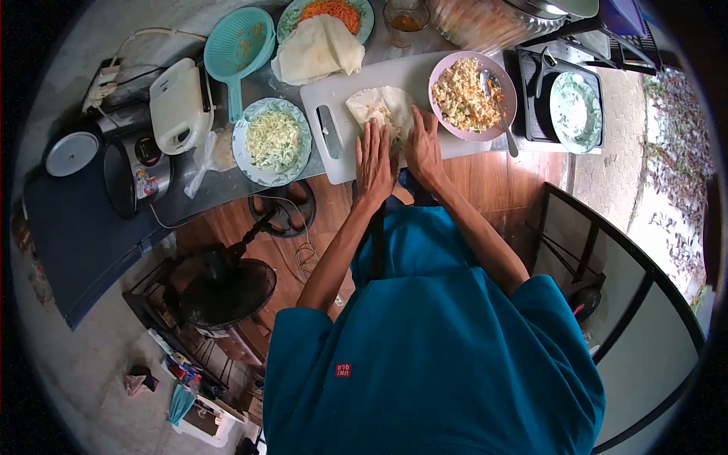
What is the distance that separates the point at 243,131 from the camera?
477 millimetres

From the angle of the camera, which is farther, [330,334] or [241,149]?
[241,149]

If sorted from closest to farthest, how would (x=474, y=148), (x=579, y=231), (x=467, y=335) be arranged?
(x=467, y=335), (x=474, y=148), (x=579, y=231)

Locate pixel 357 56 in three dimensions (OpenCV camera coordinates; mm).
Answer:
(-17, -353, 373)

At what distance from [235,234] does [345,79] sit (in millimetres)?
1562

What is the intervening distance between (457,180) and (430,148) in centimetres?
95.9

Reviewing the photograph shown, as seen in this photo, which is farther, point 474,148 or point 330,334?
point 474,148

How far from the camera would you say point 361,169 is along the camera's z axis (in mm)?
480

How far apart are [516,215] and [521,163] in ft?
1.208

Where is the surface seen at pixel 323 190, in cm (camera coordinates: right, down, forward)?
(-25.9, -25.2, 139.7)

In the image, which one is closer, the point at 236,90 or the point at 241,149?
the point at 236,90

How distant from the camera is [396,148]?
479mm

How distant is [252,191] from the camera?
59.7 centimetres

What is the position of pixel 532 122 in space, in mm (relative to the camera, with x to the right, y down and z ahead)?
(389, -255, 394)

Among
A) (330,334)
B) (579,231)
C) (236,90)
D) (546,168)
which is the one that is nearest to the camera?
(330,334)

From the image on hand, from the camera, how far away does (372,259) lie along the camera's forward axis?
467 millimetres

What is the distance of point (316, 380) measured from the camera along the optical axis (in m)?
0.234

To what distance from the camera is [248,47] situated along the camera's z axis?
1.209 feet

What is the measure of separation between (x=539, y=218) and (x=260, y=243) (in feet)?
6.600

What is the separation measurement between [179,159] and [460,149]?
0.803 metres

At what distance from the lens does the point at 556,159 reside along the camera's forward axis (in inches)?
42.71

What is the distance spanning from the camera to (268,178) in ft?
1.739

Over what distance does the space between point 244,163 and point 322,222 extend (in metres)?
0.983
